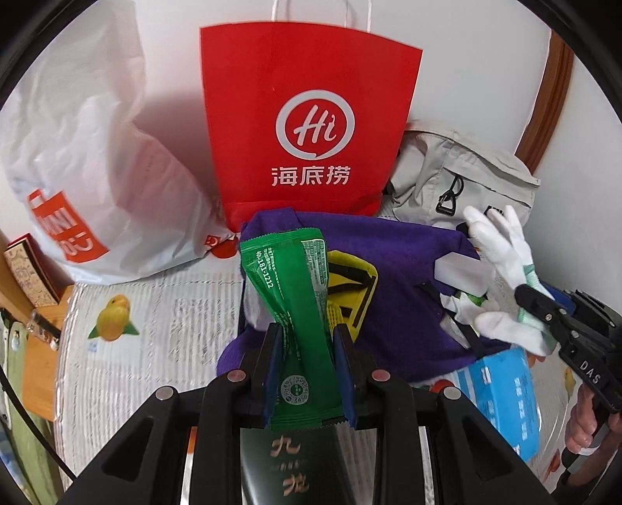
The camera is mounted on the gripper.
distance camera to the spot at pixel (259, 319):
206 mm
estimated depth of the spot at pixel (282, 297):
127 mm
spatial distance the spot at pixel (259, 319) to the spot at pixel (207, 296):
95 mm
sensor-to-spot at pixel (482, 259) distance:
353 mm
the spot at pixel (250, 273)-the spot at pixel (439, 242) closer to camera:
The spot at pixel (250, 273)
